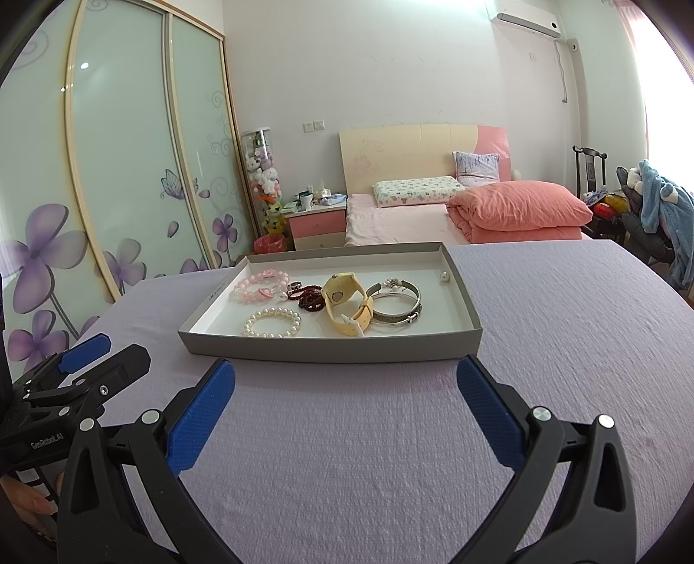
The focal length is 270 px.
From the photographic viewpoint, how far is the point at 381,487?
13.9 centimetres

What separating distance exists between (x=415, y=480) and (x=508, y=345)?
16.4 centimetres

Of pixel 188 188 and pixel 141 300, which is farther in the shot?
pixel 188 188

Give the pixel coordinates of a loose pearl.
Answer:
[444,277]

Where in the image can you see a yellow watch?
(348,308)

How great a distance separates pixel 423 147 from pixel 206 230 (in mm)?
1759

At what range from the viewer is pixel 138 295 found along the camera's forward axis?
0.460m

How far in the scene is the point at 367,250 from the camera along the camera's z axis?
40.8 centimetres

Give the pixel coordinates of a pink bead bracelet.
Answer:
(257, 288)

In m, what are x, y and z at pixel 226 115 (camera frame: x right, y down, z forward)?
(-1.016, -1.406, 1.774)

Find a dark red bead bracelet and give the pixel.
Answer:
(310, 299)

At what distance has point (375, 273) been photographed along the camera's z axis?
1.264 ft

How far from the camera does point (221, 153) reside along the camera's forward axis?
1.751 metres

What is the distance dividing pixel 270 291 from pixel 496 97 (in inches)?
101.21

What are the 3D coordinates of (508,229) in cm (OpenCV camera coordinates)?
(70.9, -23.0, 100.5)

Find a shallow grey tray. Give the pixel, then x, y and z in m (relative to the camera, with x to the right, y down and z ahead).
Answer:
(304,352), at (-0.039, 0.066, 0.242)

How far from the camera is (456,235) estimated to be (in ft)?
4.102

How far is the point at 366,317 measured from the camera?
0.278 m

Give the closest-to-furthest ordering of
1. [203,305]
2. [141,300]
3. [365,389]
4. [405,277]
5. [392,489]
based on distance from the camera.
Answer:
1. [392,489]
2. [365,389]
3. [203,305]
4. [405,277]
5. [141,300]

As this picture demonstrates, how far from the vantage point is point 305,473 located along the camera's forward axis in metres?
0.154

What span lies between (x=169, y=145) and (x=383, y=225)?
136.9cm

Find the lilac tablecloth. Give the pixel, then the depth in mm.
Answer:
(563, 329), 225 mm

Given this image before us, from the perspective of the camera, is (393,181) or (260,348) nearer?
(260,348)
